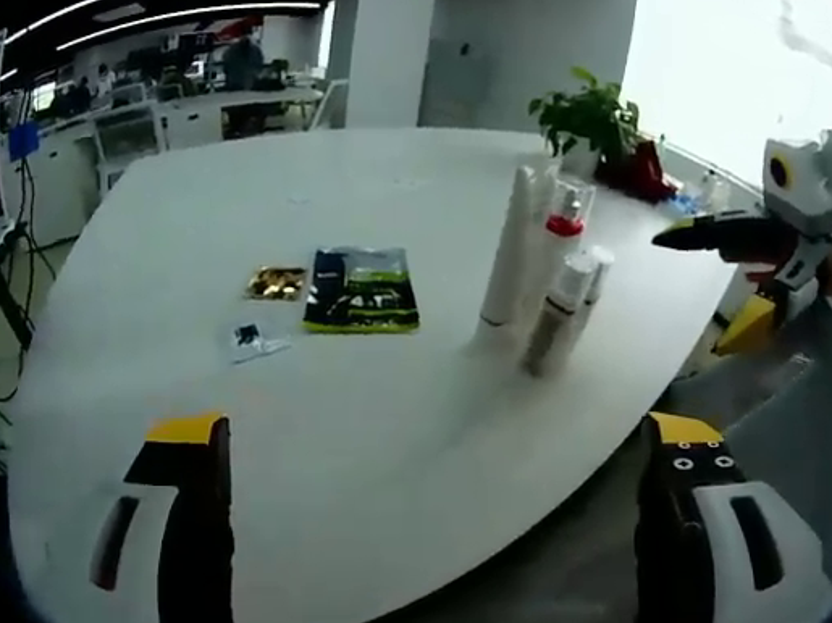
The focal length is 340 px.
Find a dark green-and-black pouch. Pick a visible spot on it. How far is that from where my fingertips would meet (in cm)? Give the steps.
Where the fingertips would meet: at (428, 398), depth ≈ 12.4 cm
Dark green-and-black pouch: at (359, 289), depth ≈ 37.7 cm
Forward = object depth - fingertip depth = 37.7 - 12.4 = 25.3 cm
Right of the fingertips ≈ -8.2 cm
Down from the fingertips ≈ -2.4 cm
Straight-line distance = sqrt(forward^2 + right^2 + down^2) = sqrt(25.3^2 + (-8.2)^2 + (-2.4)^2) = 26.7 cm
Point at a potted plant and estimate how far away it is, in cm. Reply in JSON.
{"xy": [588, 120], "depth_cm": 87.7}
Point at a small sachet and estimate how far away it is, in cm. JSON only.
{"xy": [252, 342], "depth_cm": 28.9}
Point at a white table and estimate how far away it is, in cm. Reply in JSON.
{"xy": [382, 428], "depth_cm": 24.1}
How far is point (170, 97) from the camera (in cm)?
267.7
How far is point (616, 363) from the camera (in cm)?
32.7
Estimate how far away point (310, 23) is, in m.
4.145
